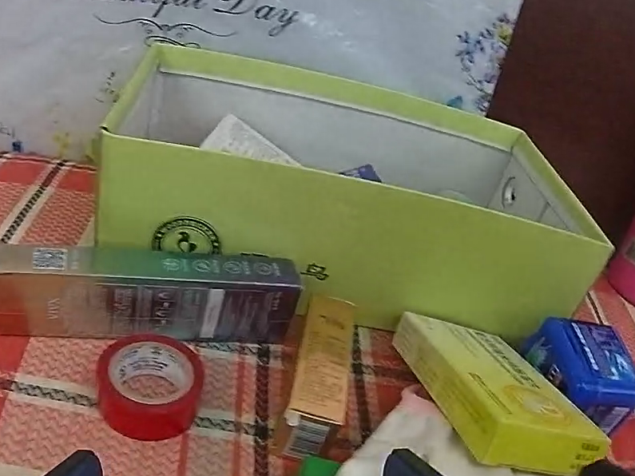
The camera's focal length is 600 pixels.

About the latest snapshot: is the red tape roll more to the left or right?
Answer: left
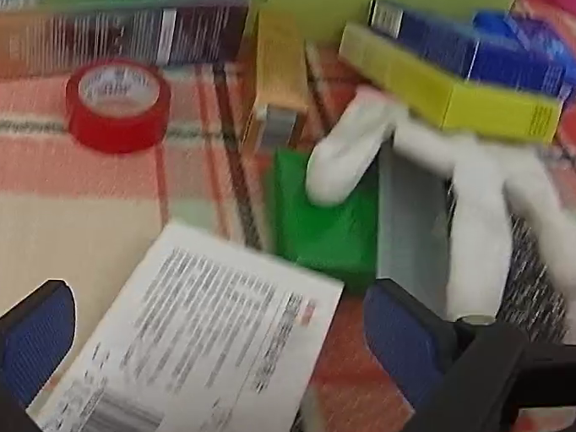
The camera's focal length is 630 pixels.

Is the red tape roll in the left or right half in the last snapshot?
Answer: left
